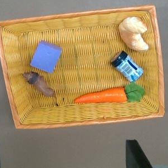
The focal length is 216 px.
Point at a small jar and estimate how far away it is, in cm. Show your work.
Pixel: (127, 66)
Edge pixels: (116, 55), (138, 78)
Size in pixels = √((138 − 116)² + (78 − 55)²) = 32 px
True size ≈ 8.2 cm
Distance from the camera = focal length × true size / size in pixels = 216 × 8.2 / 32 = 55.3 cm
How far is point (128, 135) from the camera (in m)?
0.626
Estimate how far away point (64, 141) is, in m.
0.634
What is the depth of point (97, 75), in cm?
59.6
